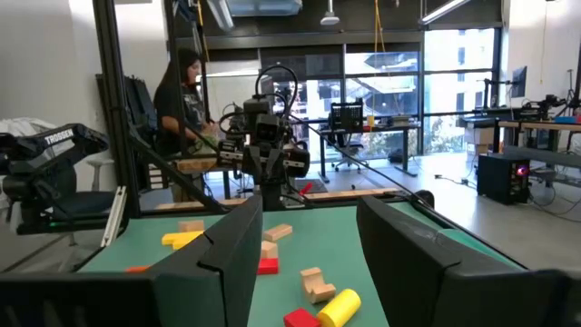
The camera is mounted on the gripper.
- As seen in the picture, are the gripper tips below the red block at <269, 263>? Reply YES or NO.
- NO.
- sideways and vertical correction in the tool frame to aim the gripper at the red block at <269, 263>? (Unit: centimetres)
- The gripper should go 4.5 centimetres left and 28.2 centimetres down.
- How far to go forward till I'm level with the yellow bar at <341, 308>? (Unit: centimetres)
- That'd be 18.2 centimetres.
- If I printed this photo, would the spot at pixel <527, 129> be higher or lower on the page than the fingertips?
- In the photo, the spot at pixel <527, 129> appears higher than the fingertips.
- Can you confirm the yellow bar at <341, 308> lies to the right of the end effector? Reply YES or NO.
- YES
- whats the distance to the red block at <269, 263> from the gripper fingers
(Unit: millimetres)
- About 426 millimetres from the red block at <269, 263>.
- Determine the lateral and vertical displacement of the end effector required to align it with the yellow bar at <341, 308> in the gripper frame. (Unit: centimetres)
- Move 5.4 centimetres right and 24.0 centimetres down.
